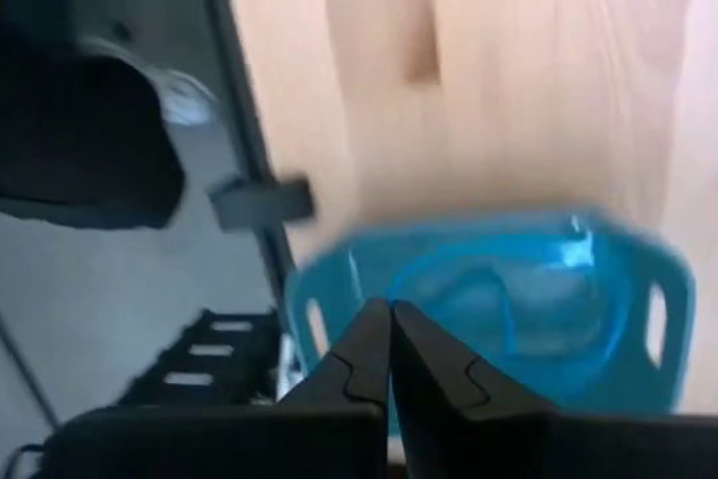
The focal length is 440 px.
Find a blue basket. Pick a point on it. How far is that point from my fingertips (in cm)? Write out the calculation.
Where the fingertips would meet: at (394, 316), depth ≈ 10.9 cm
Blue basket: at (532, 281), depth ≈ 22.0 cm
Forward = object depth − fingertip depth = 22.0 − 10.9 = 11.1 cm
Right of the fingertips ≈ 8.1 cm
Down from the fingertips ≈ 0.1 cm
Total distance = √(forward² + right² + down²) = √(11.1² + 8.1² + 0.1²) = 13.7 cm
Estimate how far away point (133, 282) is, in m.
1.369
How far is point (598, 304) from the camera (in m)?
0.216
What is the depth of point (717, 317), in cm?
20.9
